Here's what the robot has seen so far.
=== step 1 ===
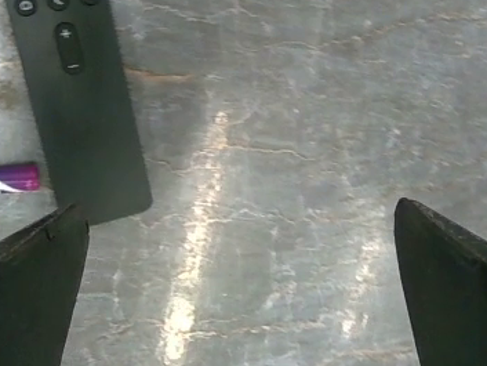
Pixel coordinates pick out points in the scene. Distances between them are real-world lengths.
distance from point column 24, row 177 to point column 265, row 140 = 10.7 centimeters
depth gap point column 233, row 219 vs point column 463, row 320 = 15.6 centimeters
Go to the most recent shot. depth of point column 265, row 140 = 25.4 centimeters
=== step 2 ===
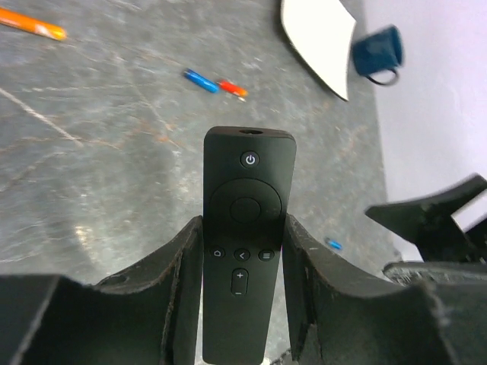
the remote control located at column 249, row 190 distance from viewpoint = 13.2 centimeters
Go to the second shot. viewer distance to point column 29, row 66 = 22.3 centimeters
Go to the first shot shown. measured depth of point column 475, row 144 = 29.2 centimeters
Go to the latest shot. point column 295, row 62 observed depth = 49.4 centimeters
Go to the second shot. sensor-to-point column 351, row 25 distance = 62.2 centimeters
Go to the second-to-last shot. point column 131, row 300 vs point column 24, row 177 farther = point column 131, row 300
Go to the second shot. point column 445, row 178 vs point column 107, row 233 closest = point column 107, row 233
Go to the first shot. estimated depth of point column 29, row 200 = 22.8 centimeters
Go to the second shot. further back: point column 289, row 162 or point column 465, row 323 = point column 289, row 162
